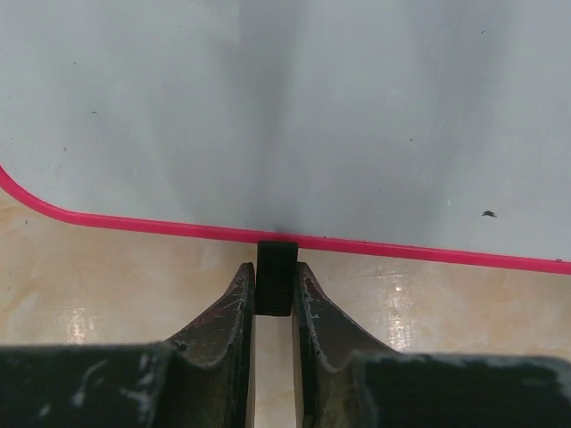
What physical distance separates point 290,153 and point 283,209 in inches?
0.87

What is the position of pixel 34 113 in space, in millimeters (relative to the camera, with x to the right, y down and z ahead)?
(-78, -31, 120)

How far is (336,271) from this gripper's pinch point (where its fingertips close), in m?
0.027

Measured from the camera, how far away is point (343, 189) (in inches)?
5.20

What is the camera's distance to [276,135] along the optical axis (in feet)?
0.397

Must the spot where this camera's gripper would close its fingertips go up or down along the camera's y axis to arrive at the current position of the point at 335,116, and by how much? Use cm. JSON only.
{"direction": "up", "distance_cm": 5.1}

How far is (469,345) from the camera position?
0.520 ft

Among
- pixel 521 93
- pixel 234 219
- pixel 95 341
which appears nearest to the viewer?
pixel 521 93

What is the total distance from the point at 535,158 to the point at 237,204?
0.098 meters

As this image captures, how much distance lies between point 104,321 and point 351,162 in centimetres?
12.0

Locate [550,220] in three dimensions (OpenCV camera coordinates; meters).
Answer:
(0.094, 0.002, 0.134)

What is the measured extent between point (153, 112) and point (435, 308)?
0.131 metres

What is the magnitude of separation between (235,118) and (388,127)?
0.047 meters

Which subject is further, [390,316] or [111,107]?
[390,316]

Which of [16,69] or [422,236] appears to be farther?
[422,236]

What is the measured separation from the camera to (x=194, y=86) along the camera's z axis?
0.113m

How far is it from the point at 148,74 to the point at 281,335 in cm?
10.9

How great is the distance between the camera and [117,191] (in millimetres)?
135

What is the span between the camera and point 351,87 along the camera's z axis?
110 mm

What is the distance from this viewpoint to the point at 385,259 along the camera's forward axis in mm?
161

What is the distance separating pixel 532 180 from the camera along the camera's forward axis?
124mm

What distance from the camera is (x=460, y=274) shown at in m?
0.160

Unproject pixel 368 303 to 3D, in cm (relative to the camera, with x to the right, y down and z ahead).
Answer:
(3.5, 3.7, 16.0)

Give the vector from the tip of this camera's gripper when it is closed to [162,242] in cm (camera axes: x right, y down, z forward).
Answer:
(-4.9, -1.0, 1.4)

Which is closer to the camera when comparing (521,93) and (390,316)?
(521,93)

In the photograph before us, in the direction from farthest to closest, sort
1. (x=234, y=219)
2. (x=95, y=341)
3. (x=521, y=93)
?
(x=95, y=341) > (x=234, y=219) > (x=521, y=93)

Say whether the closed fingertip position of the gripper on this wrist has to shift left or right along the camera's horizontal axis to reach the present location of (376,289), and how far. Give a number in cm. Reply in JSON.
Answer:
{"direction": "right", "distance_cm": 4.1}
